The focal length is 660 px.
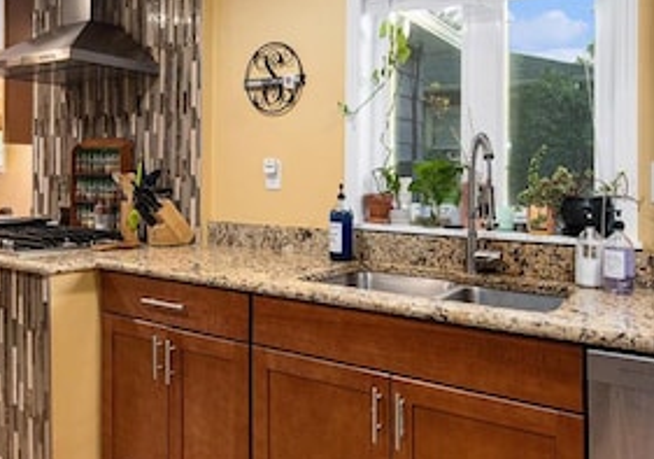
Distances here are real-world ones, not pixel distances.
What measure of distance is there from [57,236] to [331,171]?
113 centimetres

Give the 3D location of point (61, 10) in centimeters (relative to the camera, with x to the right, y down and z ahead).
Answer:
(-129, -106, 304)

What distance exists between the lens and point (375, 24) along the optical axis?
2.49m

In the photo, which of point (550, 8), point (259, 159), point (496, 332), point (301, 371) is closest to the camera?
point (496, 332)

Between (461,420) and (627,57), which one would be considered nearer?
(461,420)

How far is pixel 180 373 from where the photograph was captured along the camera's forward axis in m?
2.09

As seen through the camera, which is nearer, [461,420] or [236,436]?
[461,420]

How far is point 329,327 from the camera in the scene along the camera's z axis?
179 centimetres

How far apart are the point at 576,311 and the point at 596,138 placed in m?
0.72

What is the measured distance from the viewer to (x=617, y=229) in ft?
6.55

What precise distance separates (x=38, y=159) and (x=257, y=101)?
141cm

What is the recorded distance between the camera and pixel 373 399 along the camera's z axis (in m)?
1.73

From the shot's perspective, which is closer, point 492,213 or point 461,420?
point 461,420

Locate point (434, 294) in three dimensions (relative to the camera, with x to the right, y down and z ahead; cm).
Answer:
(33, 21, 217)

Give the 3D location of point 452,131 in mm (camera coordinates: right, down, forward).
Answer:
(429, -349, 2373)

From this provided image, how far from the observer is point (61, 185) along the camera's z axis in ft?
10.7

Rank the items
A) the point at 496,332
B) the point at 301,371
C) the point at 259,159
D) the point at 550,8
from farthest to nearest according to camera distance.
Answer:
the point at 259,159 → the point at 550,8 → the point at 301,371 → the point at 496,332

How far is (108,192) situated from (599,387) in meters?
2.34

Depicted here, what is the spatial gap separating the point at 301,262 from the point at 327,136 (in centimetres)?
51

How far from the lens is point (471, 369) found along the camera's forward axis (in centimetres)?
159

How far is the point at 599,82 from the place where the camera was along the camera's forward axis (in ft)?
6.92

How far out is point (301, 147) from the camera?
2.63 meters

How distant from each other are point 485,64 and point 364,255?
79 cm
